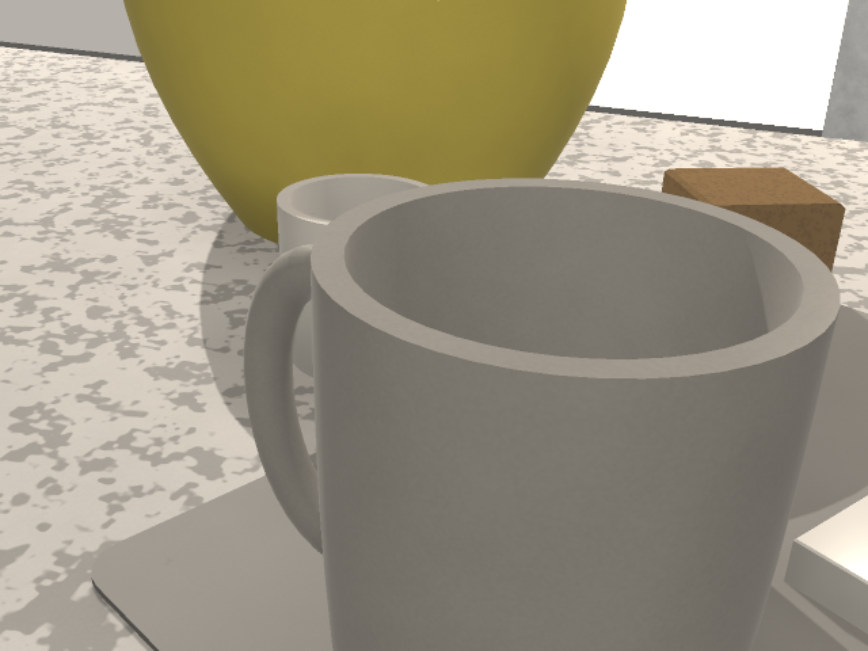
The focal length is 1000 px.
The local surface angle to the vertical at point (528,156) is 25 deg.
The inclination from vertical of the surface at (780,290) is 0 deg.
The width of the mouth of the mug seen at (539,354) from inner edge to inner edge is 0.066 metres.
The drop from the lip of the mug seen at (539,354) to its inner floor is 0.095 metres.
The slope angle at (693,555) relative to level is 89 deg.
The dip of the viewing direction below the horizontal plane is 26 deg.
